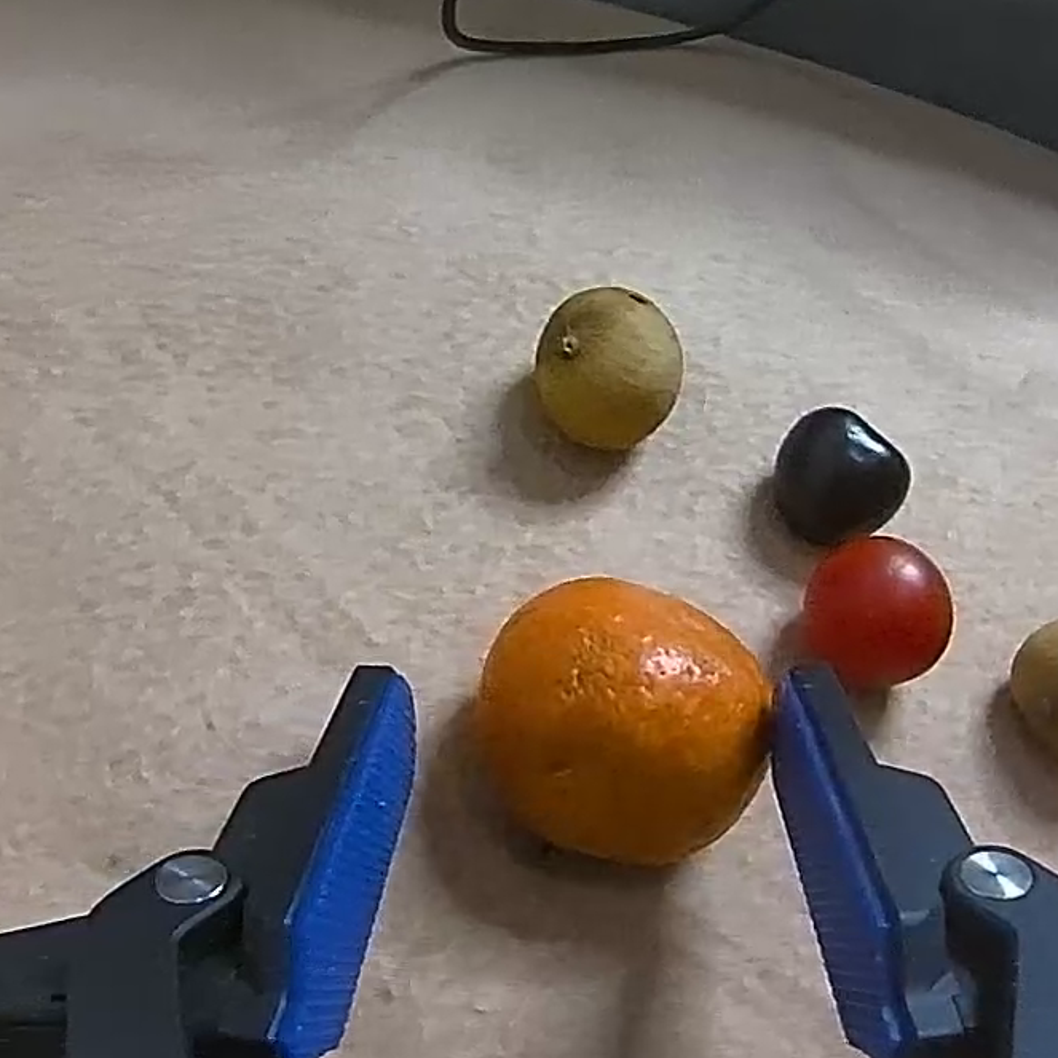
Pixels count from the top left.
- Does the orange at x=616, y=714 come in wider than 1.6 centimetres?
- Yes.
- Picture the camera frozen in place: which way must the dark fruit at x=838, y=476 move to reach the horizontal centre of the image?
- Left.
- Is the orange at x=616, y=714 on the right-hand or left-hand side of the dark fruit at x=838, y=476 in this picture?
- Left.
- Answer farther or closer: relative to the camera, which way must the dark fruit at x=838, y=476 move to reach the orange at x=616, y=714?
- Closer.
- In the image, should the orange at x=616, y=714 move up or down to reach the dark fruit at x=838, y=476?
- Up.
